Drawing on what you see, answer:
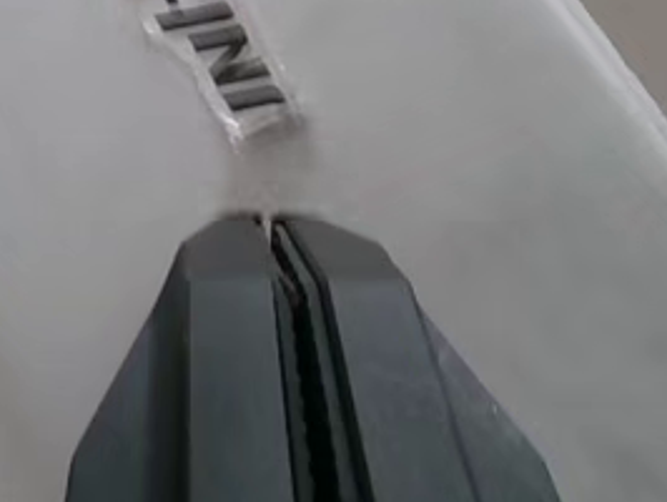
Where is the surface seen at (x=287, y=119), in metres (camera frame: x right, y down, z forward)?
(-0.005, -0.015, 0.108)

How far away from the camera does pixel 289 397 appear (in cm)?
7.0

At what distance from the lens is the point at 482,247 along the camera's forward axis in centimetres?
10.5

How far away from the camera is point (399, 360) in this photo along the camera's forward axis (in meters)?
0.073

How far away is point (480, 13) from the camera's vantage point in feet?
0.376

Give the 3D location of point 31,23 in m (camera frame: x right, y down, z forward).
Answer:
(-0.035, -0.026, 0.109)

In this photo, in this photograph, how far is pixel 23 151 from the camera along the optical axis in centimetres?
10.6

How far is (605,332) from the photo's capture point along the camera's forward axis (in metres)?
0.103

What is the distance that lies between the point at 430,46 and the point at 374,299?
4.4cm

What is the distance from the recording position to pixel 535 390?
0.331ft

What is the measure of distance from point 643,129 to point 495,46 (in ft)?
0.060

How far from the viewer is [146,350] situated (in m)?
0.073

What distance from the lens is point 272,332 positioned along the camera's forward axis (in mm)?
73

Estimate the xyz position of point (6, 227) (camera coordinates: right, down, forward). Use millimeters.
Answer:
(-36, -3, 105)
